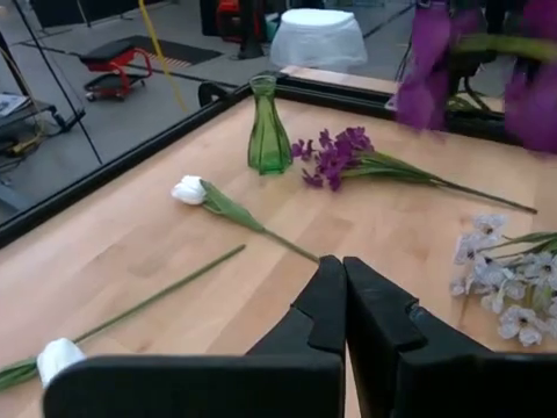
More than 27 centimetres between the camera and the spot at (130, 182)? yep
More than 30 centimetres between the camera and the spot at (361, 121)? yep
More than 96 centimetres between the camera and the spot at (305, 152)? nope
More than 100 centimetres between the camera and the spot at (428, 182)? nope
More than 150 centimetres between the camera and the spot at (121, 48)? yep
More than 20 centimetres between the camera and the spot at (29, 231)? yep
